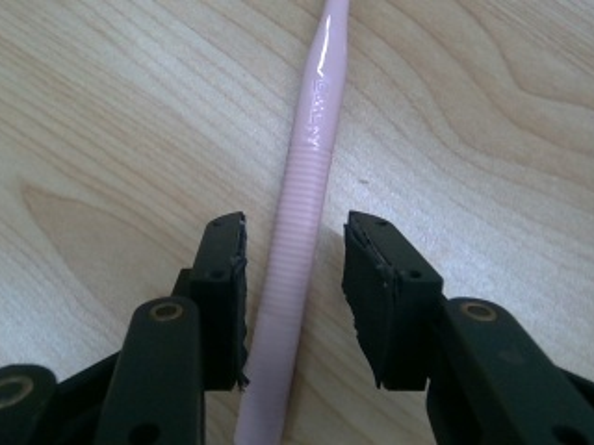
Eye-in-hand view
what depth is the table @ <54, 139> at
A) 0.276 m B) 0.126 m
B
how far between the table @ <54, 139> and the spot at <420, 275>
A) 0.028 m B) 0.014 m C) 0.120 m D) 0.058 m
C
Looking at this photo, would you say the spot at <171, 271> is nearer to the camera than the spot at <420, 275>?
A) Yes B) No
B
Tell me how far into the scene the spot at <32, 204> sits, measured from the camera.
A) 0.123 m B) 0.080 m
A
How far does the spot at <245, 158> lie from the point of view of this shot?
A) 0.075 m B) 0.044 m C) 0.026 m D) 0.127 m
D
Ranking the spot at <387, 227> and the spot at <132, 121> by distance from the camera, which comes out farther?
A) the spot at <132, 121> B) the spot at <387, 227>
A
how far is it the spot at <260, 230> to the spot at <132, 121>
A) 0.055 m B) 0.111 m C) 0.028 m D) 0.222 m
A
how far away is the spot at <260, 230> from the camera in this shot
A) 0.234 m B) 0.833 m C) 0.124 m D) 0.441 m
C
